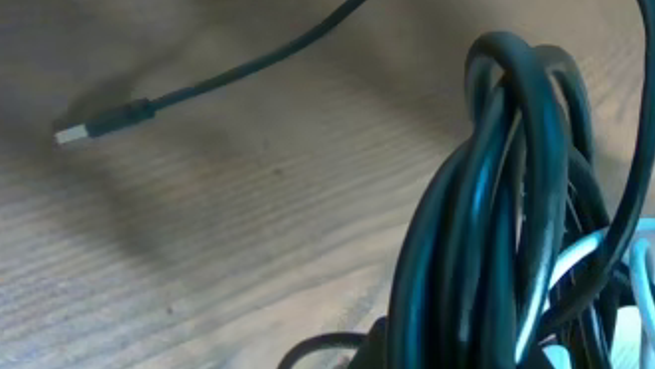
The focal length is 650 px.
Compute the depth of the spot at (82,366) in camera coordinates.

It's 10.5 inches away.

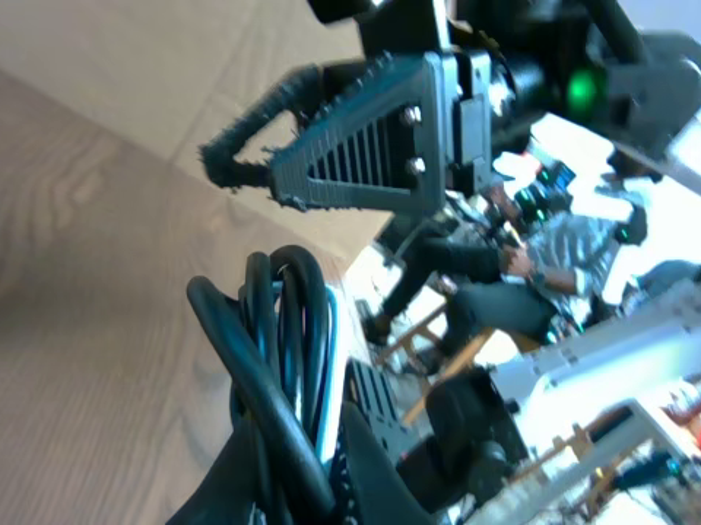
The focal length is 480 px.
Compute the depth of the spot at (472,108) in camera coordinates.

It's 7.8 inches away.

